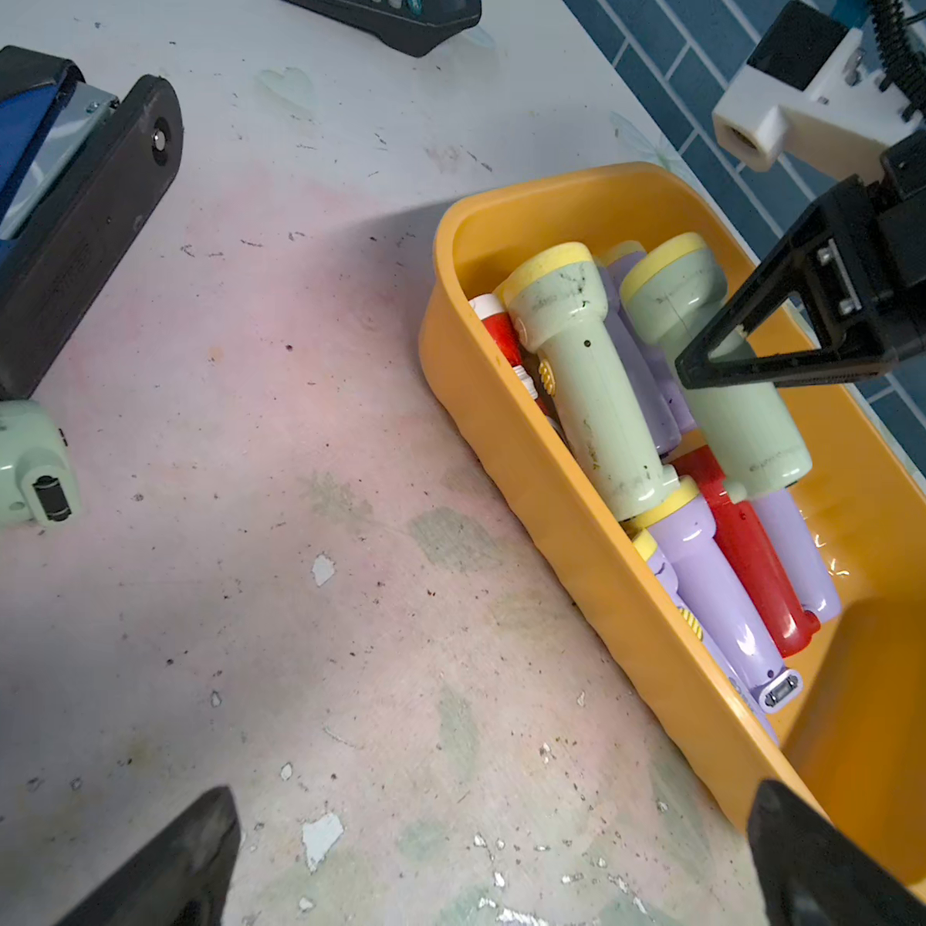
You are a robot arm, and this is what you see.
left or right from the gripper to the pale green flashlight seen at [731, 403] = right
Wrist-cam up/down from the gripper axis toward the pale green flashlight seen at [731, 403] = up
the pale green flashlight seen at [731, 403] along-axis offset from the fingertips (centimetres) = 18
